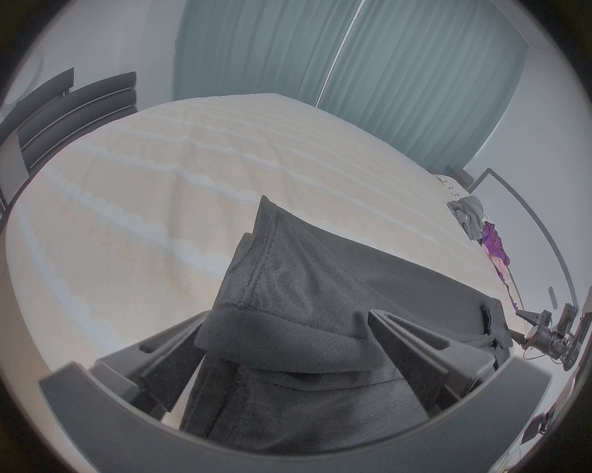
Is point (230, 167) further back in the scene than point (253, 236)?
yes
Is the distance from the camera to point (205, 208) smaller than the distance from the camera to point (154, 278)?
no
Based on this photo, what's the distance between point (253, 236) and point (342, 220)? A rough figure will do.
4 in
what is distance of point (316, 179) to the camera
A rough figure will do.
9 in
I want to know how far point (276, 197) is from the camera. A rough figure will do.
7 in
